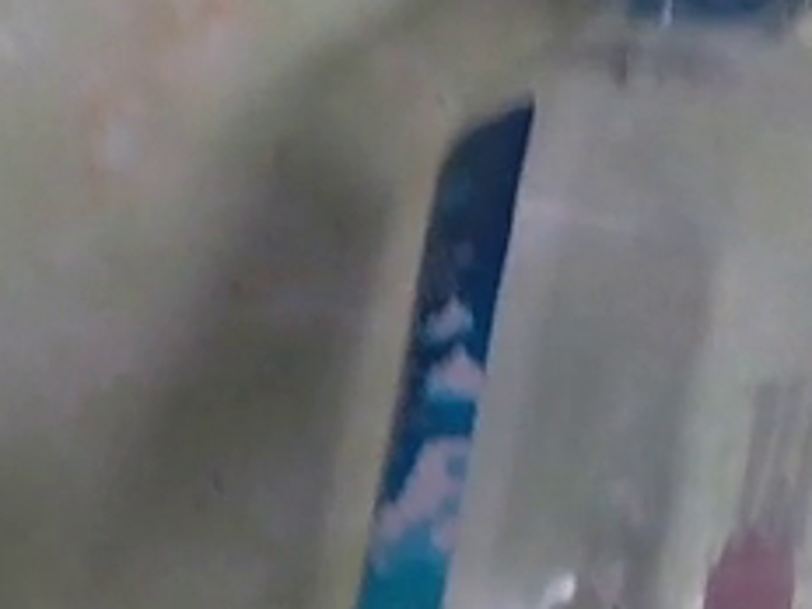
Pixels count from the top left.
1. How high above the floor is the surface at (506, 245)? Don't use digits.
Four centimetres.
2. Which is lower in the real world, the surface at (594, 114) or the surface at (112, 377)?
The surface at (112, 377).
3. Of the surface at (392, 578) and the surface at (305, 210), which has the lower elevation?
The surface at (305, 210).
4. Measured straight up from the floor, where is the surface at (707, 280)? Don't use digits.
Five centimetres.
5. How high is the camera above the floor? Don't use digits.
Eighteen centimetres.
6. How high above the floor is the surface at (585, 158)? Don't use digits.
Five centimetres.
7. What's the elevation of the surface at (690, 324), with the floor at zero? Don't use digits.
Five centimetres.
